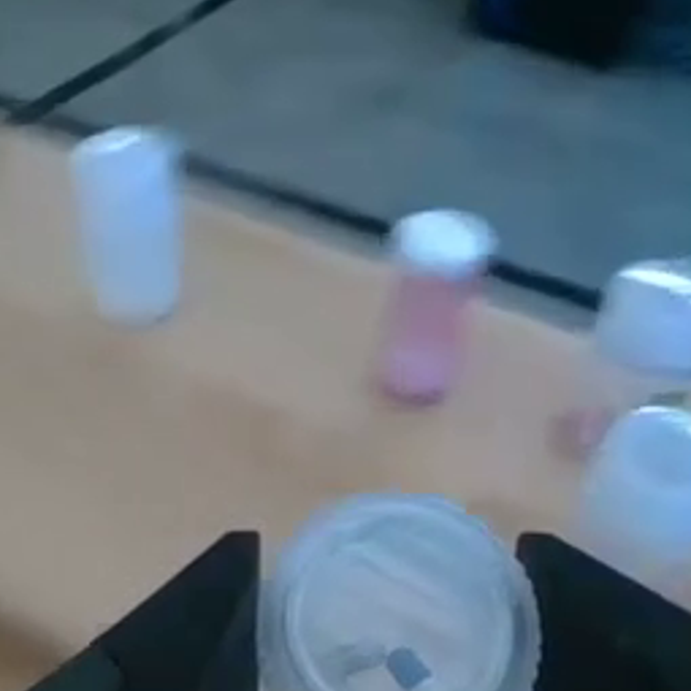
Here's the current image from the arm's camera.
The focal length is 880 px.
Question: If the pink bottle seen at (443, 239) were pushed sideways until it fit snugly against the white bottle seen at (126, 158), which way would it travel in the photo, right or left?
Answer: Left

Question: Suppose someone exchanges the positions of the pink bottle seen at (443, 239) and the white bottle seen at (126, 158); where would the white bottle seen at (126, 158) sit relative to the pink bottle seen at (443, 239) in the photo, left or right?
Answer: Right

